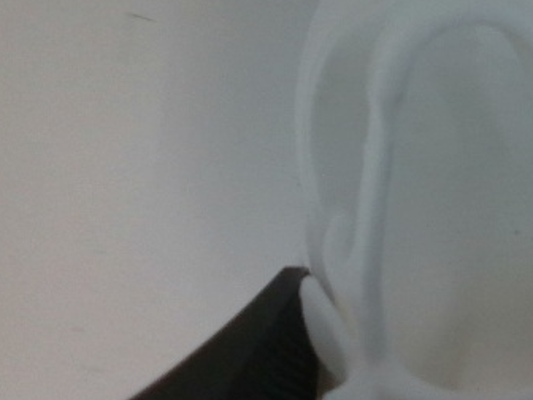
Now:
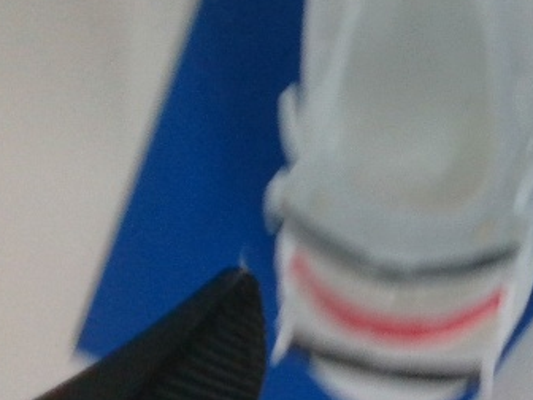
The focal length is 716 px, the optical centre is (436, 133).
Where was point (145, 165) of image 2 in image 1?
hidden
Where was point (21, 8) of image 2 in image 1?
[211, 165]
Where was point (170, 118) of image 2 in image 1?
hidden
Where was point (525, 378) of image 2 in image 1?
out of view
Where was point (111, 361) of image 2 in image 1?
on the gripper
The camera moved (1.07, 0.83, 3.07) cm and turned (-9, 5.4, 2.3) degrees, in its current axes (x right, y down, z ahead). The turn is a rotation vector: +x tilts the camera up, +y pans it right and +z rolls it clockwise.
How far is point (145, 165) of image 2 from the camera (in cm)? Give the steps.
Match in image 1: hidden, so can't triangulate
Depth by eye ≈ 17.1 cm
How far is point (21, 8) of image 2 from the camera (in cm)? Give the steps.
Match in image 1: (211, 165)
Lens distortion: small
With the camera's turn undone = (211, 165) rotated by (9, -5.4, -2.3) degrees = (132, 62)
Disparity in x = 132 - 21 = 111 px
Pixels from centre = 132 - 436 = -304 px
Depth = (focal length × move right - pixels from centre × move ahead) / disparity = (716 × 1.07 - (-304) × 3.07) / 111 = (766.12 - (-933.28)) / 111 = 1699.4 / 111 = 15.3 cm
